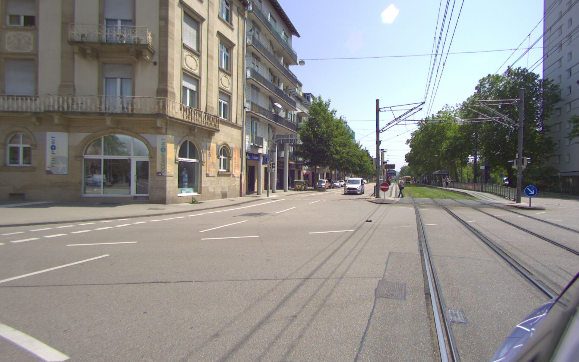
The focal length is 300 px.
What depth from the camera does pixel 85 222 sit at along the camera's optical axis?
10.9m

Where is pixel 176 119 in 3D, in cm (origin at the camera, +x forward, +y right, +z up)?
(1667, -606, 313)

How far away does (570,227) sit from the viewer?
9917mm

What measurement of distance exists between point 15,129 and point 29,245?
13083 mm

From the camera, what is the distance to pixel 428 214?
13014 millimetres

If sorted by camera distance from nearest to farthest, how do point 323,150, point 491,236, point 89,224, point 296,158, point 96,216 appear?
point 491,236 < point 89,224 < point 96,216 < point 323,150 < point 296,158

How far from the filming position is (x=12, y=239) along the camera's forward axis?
7697 millimetres

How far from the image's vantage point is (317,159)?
4365 centimetres

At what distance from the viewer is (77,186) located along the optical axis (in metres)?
16.3

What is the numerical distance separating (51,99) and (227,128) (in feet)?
34.5

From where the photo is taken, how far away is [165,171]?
54.7ft

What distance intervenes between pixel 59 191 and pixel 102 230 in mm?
9919

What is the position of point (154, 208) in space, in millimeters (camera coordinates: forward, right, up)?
(15025, -6597, -1501)

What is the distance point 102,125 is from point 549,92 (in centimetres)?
6536

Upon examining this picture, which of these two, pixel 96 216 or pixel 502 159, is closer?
pixel 96 216

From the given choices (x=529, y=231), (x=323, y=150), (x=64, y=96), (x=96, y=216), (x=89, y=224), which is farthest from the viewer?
(x=323, y=150)

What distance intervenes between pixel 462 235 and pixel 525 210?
10.3 metres

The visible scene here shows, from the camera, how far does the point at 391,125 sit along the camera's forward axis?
24.7 meters

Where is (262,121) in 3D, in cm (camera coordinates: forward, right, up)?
(2901, -225, 520)

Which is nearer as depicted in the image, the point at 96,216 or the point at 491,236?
the point at 491,236

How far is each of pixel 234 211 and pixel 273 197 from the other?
34.6 ft

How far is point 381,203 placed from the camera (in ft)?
62.3

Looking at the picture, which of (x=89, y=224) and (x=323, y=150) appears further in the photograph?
(x=323, y=150)
